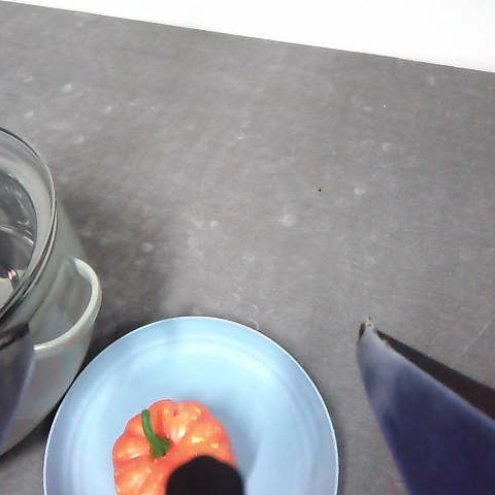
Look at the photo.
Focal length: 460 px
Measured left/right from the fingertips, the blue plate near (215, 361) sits 0.6 inches to the right.
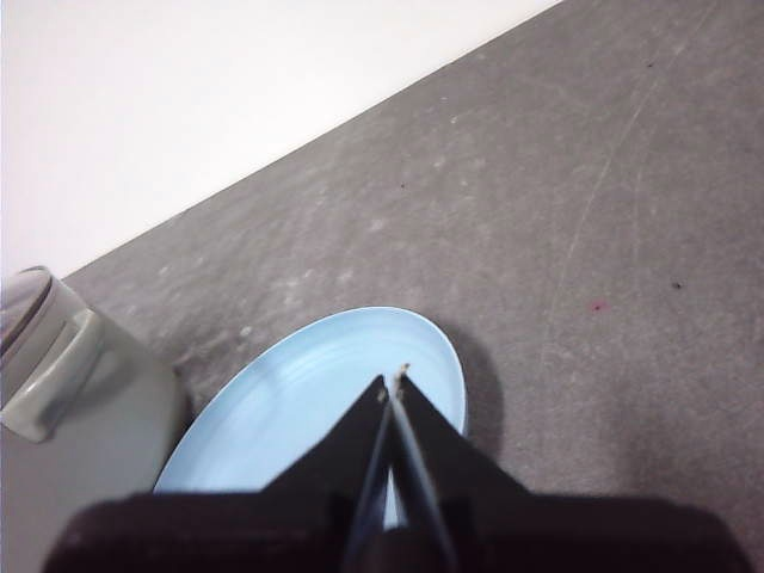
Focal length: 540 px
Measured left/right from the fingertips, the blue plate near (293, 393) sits 2.5 inches to the left.
